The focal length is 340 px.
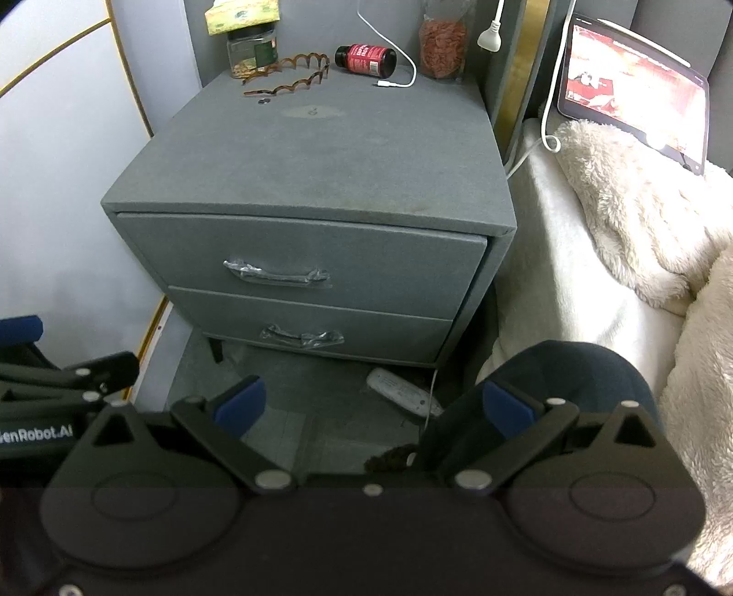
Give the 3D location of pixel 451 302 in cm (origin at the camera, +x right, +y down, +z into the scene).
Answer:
(9.4, 0.5, 41.1)

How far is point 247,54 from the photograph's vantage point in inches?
17.00

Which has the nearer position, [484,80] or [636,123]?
[636,123]

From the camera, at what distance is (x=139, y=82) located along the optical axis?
0.410m

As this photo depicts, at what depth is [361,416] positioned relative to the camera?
680mm

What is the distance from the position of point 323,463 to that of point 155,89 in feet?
2.708

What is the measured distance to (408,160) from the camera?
1.103 feet

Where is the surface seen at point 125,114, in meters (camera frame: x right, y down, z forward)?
(-0.447, -0.330, 0.415)

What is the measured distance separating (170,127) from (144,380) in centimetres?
51.0

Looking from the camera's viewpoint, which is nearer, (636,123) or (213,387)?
(636,123)

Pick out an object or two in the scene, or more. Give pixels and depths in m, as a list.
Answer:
- white remote (403,392): 0.653 m
- bed (573,275): 0.304 m

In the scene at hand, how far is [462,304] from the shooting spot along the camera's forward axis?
0.421 m

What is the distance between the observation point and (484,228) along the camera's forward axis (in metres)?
0.298

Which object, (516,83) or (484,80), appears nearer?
(516,83)

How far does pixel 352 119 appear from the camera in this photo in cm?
37.7

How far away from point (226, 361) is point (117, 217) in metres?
0.478

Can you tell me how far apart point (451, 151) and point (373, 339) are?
0.303 m

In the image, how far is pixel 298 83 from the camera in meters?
0.411
